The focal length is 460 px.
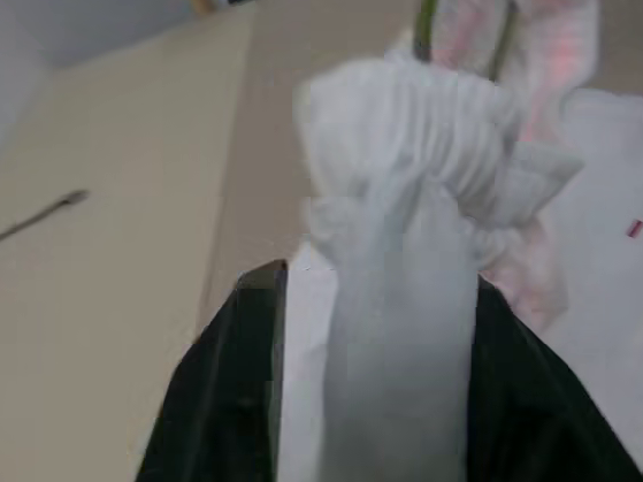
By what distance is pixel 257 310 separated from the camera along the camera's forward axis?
7.1 centimetres

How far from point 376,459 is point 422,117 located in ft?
0.19

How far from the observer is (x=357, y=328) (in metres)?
0.07

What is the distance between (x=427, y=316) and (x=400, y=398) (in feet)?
0.04

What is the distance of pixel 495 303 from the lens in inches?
2.82

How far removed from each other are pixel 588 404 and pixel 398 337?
2.8 cm

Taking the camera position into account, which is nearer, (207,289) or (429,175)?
(429,175)

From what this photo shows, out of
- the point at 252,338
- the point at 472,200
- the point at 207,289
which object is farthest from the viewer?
the point at 207,289

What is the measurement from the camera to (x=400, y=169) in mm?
77

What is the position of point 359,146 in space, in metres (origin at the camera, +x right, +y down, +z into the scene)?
(0.007, -0.017, 0.081)

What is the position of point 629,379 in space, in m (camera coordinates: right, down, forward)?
(0.147, 0.066, 0.214)

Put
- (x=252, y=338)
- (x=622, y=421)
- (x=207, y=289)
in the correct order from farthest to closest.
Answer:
(x=207, y=289) > (x=622, y=421) > (x=252, y=338)

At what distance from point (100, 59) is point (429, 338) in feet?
2.91

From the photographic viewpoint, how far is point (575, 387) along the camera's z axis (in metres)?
0.06

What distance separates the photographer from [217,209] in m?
0.41

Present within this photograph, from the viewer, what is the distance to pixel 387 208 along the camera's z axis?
0.244 feet

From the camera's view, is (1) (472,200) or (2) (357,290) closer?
(2) (357,290)

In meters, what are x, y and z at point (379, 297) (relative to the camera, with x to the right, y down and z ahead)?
(0.009, 0.009, 0.069)

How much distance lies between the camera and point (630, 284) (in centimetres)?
24.0

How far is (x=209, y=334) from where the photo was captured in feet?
0.23

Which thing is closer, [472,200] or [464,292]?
[464,292]

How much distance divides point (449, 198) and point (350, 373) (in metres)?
0.04
